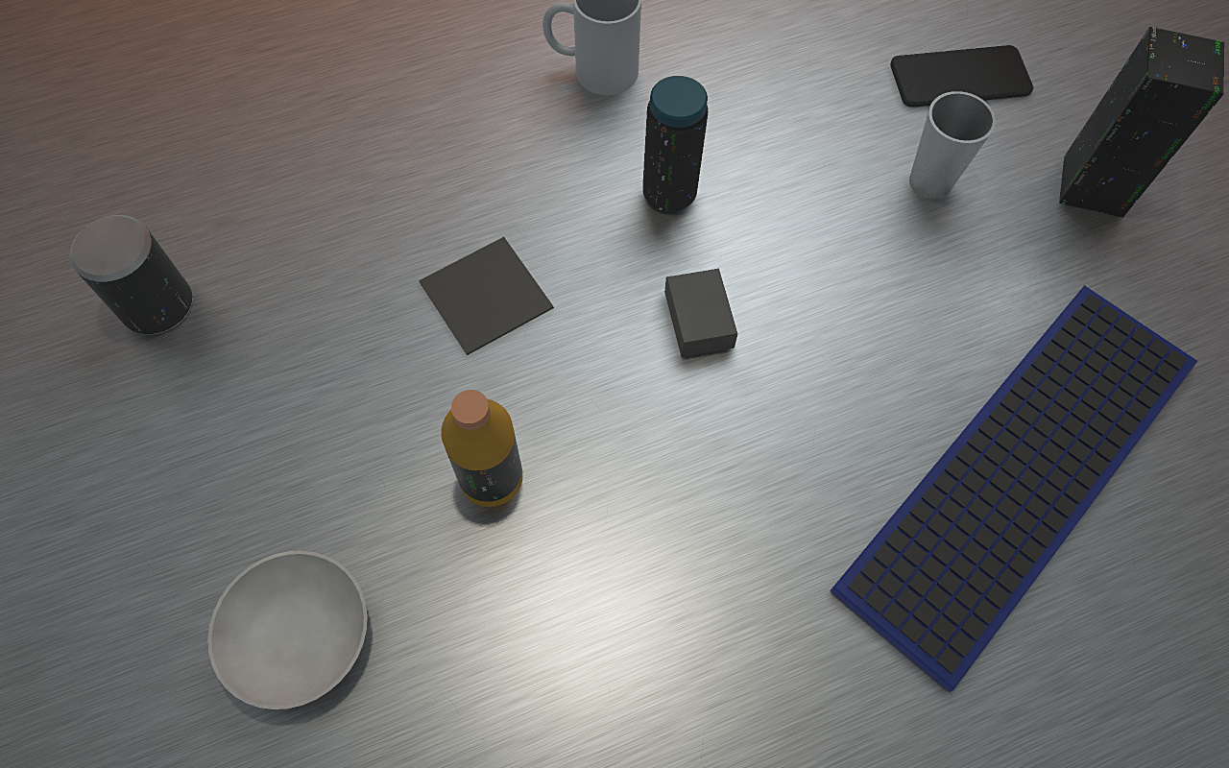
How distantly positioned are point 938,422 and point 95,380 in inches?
32.92

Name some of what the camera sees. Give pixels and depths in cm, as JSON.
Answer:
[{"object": "mug", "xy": [601, 42], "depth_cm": 105.6}, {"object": "box", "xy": [1143, 120], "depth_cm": 93.7}]

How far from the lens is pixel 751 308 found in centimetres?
100.5

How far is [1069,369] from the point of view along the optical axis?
3.145ft

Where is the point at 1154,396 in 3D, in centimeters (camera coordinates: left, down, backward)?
(-52.8, 1.3, -94.6)

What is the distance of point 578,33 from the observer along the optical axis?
3.499ft

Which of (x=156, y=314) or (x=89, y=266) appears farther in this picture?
(x=156, y=314)

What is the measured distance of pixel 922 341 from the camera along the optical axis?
0.990 meters

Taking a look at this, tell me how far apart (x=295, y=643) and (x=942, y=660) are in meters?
0.563

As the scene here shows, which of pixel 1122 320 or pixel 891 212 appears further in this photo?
pixel 891 212

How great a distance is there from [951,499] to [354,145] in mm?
740

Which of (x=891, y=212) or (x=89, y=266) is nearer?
(x=89, y=266)

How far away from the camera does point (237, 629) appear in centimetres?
84.4

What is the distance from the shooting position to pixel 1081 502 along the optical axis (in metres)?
0.901

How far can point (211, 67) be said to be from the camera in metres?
1.142

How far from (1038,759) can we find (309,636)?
634mm

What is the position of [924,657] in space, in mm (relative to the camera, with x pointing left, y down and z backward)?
(-268, 237, -839)

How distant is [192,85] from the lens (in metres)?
1.130
